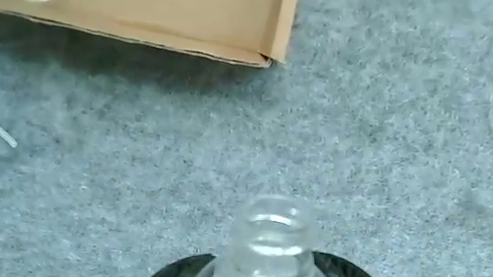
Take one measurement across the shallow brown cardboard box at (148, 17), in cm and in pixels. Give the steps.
True span ~ 10.0 cm
Opposite edges: (30, 17), (293, 17)
Span in the image = 293 - 30 = 263 px
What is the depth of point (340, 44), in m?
0.194
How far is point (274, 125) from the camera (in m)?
0.206
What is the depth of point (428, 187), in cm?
21.7
